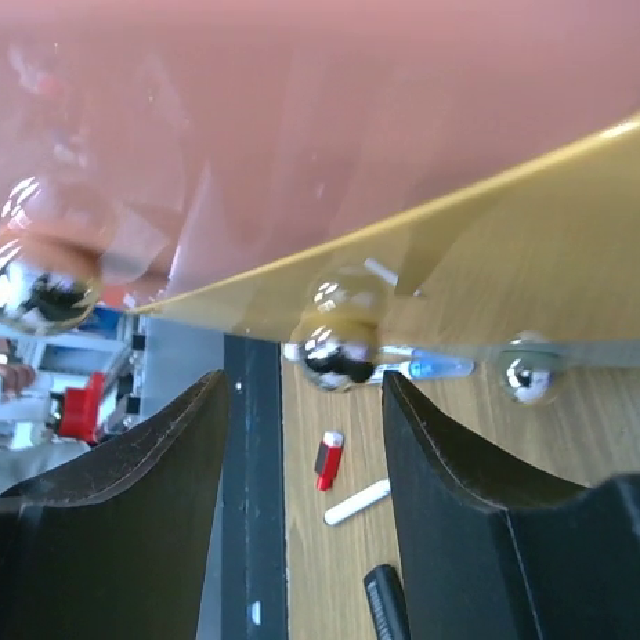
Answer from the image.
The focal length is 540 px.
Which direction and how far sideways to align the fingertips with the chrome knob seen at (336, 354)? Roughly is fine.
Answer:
Best guess: 1 centimetre to the right.
